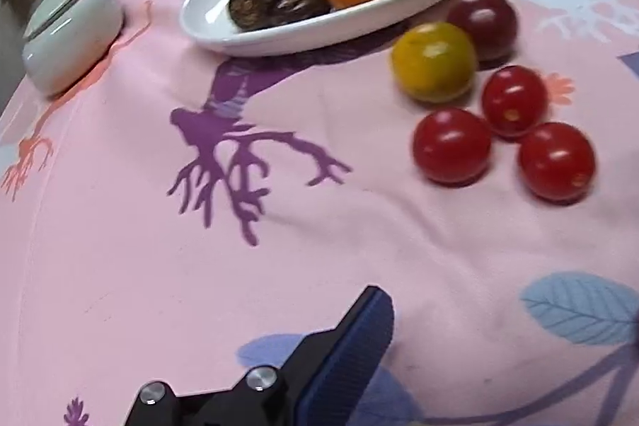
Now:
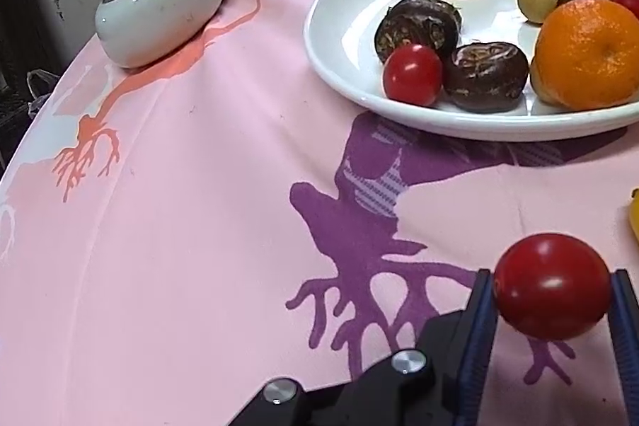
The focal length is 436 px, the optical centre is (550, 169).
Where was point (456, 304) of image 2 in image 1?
[273, 154]
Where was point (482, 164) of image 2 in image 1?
[299, 69]
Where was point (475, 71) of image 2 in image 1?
[291, 7]
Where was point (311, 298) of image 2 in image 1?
[183, 181]
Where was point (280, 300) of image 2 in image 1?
[163, 192]
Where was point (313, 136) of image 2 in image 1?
[188, 85]
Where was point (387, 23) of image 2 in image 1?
out of view
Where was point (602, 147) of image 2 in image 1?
[389, 41]
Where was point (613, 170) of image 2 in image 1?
hidden
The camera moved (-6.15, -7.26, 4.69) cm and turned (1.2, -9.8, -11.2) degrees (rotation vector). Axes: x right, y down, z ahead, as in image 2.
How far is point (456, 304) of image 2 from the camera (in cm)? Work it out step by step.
Match in image 1: (273, 154)
Lens distortion: too large to triangulate
Depth ≈ 14.4 cm
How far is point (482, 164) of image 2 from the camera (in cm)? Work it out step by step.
Match in image 1: (299, 69)
Lens distortion: too large to triangulate
Depth ≈ 18.8 cm
